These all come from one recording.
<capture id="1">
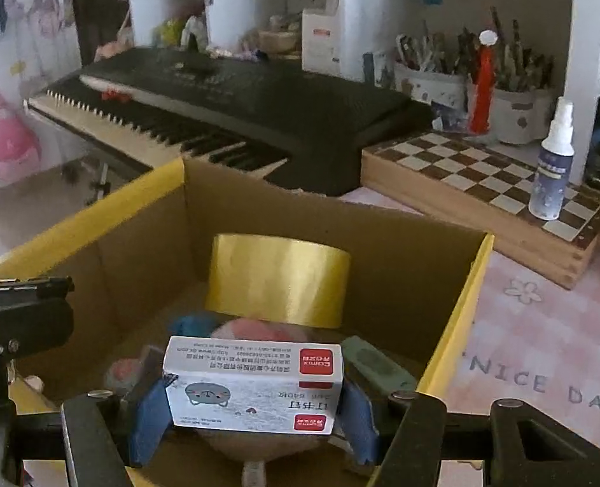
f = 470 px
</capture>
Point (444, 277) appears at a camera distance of 0.283 m.
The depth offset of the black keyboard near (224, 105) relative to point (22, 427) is 0.645 m.
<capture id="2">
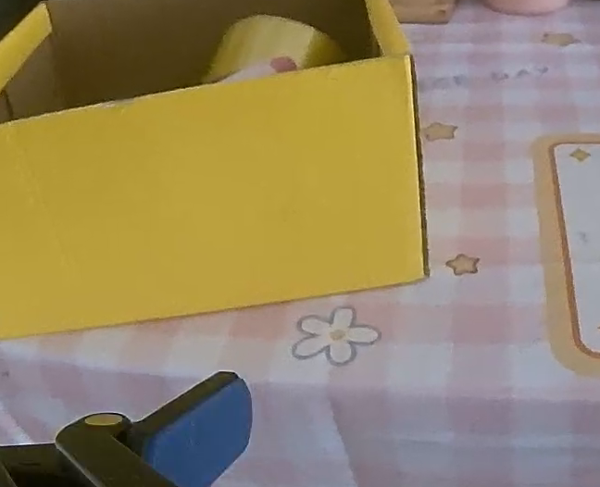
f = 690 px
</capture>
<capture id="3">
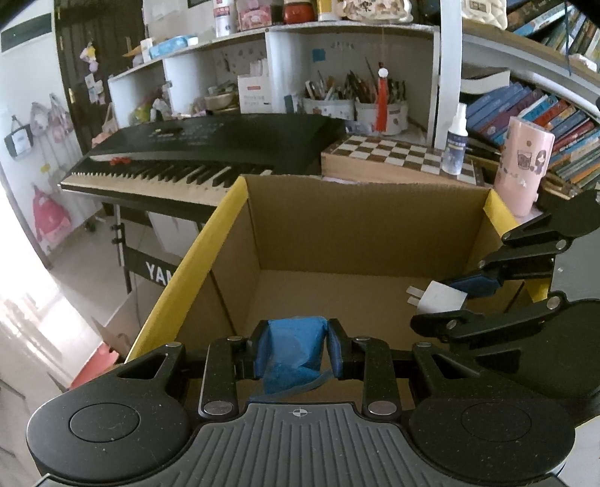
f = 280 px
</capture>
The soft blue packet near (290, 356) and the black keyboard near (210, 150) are 0.536 m apart.
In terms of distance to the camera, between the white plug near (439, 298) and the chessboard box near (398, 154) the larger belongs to the chessboard box.
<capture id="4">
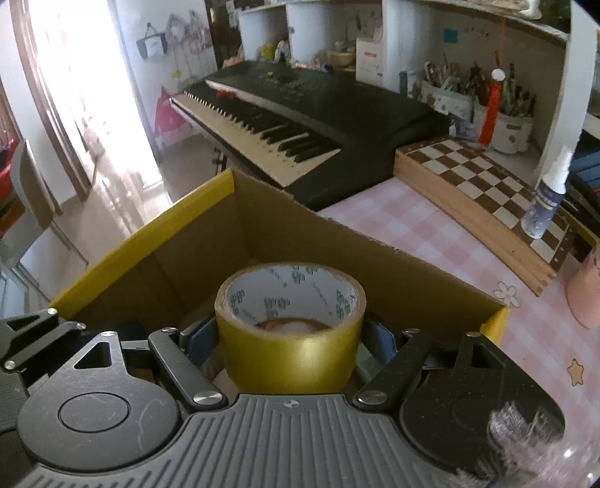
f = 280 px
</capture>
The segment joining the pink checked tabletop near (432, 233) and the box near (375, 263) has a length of 0.191 m.
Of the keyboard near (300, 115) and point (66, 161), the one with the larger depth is point (66, 161).
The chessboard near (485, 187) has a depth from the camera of 0.303 m.
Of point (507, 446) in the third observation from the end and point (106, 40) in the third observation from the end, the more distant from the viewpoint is point (106, 40) in the third observation from the end.
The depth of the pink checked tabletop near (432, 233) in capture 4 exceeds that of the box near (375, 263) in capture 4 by 0.144 m.
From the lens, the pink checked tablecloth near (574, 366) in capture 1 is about 0.324 m away.
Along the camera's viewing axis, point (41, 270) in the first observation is 0.261 m out.
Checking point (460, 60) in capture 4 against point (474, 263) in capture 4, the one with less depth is point (474, 263) in capture 4.
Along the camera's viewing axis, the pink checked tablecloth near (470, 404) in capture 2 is 0.276 m out.
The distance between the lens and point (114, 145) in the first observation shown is 0.699 m.
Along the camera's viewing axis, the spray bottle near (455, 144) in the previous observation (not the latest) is 0.357 m out.
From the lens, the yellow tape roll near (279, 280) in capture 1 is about 0.239 m away.
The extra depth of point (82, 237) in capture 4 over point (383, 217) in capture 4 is 1.290 m.
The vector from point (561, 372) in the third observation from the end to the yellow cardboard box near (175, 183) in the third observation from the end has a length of 0.183 m.
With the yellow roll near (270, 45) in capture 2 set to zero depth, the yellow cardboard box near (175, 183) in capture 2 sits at -0.097 m.
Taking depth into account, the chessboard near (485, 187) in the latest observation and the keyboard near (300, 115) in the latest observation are 0.371 m apart.
